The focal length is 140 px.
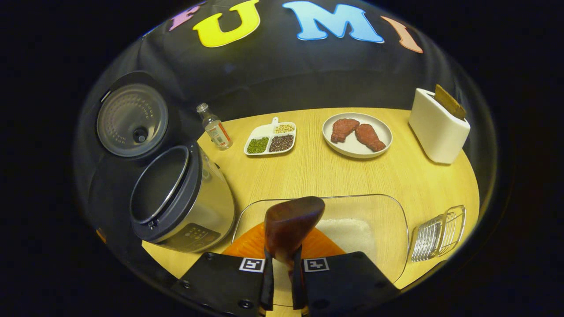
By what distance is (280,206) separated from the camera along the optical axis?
75 mm

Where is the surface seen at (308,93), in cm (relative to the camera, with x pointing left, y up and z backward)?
(-10.8, 31.1, -50.2)

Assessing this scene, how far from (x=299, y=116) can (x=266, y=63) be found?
28.8 centimetres

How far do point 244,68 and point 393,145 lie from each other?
24.34 inches

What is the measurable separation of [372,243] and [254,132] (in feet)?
1.60

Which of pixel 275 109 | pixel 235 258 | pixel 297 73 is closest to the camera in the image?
pixel 235 258

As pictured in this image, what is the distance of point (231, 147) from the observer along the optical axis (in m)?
0.48

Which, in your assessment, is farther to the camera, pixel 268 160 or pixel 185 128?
pixel 185 128

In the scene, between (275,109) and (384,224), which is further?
(275,109)

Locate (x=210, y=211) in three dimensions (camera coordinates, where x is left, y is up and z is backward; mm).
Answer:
(110, -87, -185)

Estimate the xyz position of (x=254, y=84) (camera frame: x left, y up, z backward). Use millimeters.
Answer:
(114, 369, -501)

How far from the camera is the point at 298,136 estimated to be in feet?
1.38

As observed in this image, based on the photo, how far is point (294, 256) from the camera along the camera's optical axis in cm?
7.3

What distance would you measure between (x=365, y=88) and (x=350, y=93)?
0.246ft

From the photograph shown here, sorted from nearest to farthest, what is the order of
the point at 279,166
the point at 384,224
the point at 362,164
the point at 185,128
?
the point at 384,224, the point at 362,164, the point at 279,166, the point at 185,128

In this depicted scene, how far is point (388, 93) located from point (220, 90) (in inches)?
29.75

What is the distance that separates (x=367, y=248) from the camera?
16.1 centimetres

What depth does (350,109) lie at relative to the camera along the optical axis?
46.8cm

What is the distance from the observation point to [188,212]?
0.15 m

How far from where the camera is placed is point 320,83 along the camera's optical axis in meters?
0.45

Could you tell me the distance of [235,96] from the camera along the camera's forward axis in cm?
55.5
